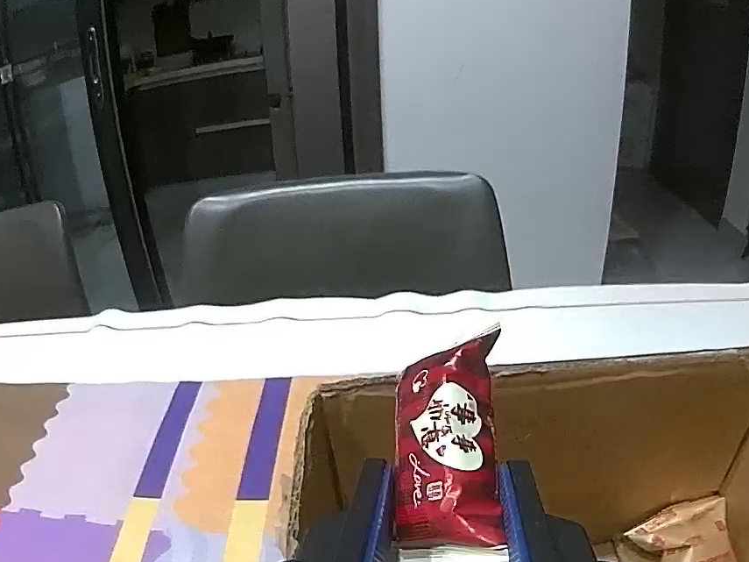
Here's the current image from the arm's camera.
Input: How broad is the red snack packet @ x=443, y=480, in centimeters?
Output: around 2.2 centimeters
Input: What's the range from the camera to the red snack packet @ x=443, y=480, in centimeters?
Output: around 11.0 centimeters
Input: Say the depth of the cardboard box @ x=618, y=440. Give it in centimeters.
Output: around 25.6 centimeters
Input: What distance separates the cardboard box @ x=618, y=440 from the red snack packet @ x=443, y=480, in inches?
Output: around 6.7 inches
